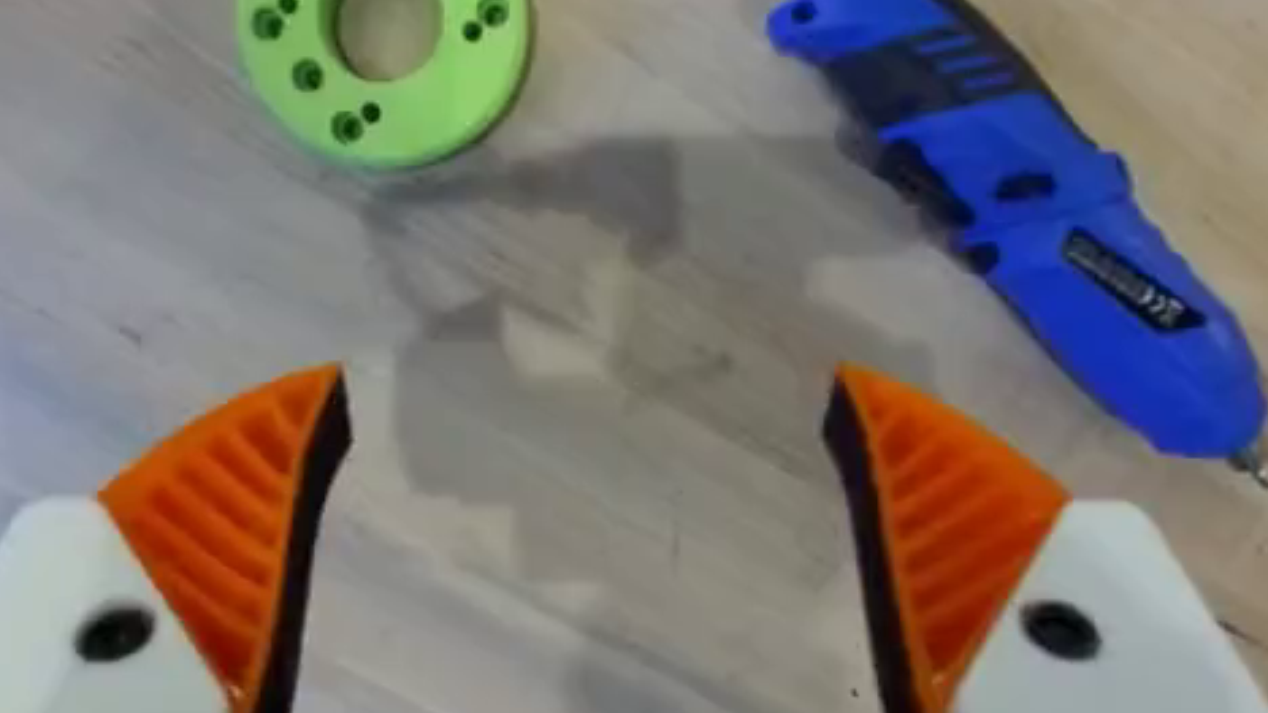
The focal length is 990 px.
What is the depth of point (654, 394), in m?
0.349
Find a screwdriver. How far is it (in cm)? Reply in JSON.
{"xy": [1011, 177], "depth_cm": 30.1}
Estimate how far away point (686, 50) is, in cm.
32.9
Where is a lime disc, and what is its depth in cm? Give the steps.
Position in the image: (386, 28)
Opposite edges: (239, 36), (529, 36)
Size in the image = 529 - 239 = 290 px
Physical size: about 9.0 cm
Distance = focal length * physical size / size in the image = 990 * 9.0 / 290 = 30.7 cm
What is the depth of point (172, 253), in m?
0.337
